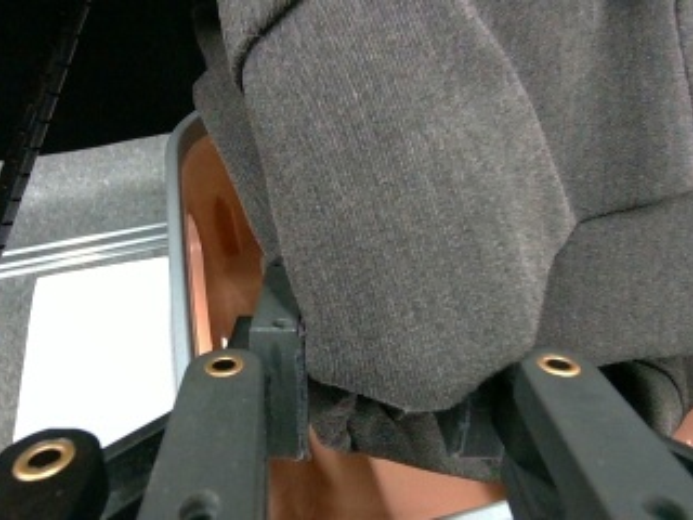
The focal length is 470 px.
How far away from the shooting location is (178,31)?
109.8cm

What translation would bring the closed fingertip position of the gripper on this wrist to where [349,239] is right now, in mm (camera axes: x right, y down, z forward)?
(-3, -12, -35)

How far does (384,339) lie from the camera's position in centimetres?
7.9

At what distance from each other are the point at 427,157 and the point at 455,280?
0.067 feet

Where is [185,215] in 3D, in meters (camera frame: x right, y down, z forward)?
(-0.063, -0.017, 0.181)

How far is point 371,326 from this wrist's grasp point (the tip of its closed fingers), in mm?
33

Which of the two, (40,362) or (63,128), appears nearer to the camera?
(40,362)

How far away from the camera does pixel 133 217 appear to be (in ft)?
3.916

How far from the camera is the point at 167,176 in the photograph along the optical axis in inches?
7.42

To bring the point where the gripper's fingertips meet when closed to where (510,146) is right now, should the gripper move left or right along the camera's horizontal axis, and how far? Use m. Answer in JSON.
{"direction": "right", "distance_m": 0.024}

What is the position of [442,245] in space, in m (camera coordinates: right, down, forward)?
(0.015, -0.002, 0.077)

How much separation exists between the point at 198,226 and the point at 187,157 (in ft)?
0.105

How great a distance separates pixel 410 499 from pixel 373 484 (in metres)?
0.016

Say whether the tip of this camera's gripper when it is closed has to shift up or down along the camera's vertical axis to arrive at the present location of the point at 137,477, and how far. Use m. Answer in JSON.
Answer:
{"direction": "down", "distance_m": 0.023}

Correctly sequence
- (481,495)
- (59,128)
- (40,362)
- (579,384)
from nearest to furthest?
(579,384)
(481,495)
(40,362)
(59,128)

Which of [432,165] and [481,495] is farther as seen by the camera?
[481,495]

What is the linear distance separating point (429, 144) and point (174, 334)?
0.105m

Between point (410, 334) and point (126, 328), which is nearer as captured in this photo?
point (410, 334)

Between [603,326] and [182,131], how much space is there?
17.8cm

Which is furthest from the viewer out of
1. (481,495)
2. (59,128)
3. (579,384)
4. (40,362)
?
(59,128)

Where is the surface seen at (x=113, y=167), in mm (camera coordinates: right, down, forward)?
(-668, -264, 1312)

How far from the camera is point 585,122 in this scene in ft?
0.322

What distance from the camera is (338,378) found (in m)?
0.083

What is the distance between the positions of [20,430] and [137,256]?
98.3 cm

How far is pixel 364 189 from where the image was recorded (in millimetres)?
77

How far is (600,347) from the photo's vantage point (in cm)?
10.9

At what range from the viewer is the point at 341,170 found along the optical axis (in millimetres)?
77
